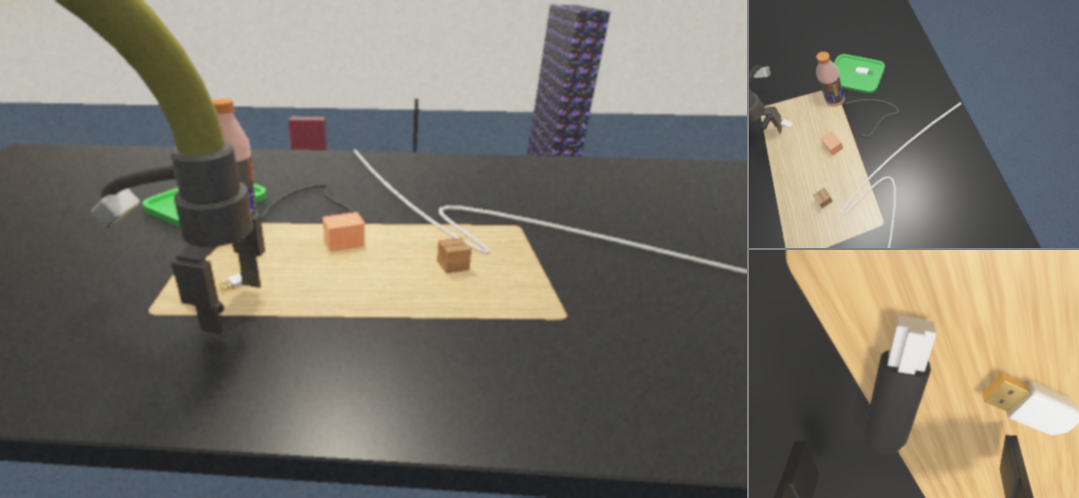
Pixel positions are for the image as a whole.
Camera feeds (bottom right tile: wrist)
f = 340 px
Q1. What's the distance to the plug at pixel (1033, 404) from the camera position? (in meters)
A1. Approximately 0.121 m.

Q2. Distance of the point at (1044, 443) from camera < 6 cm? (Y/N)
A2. N

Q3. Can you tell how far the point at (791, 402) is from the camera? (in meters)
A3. That's 0.132 m.

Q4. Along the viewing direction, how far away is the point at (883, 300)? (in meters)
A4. Looks like 0.104 m.

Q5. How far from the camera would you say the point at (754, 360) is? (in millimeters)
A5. 118 mm or so.

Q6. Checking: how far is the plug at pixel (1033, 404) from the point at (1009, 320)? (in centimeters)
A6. I get 3.3 cm.

